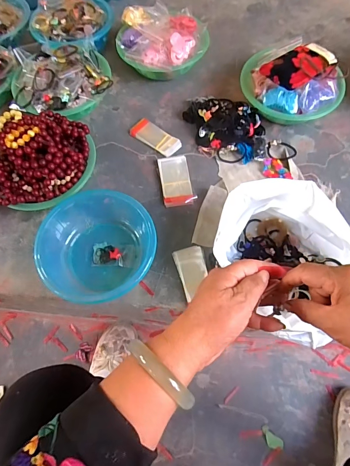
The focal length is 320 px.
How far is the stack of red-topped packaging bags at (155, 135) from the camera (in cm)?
79.0
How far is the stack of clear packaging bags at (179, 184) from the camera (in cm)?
73.7
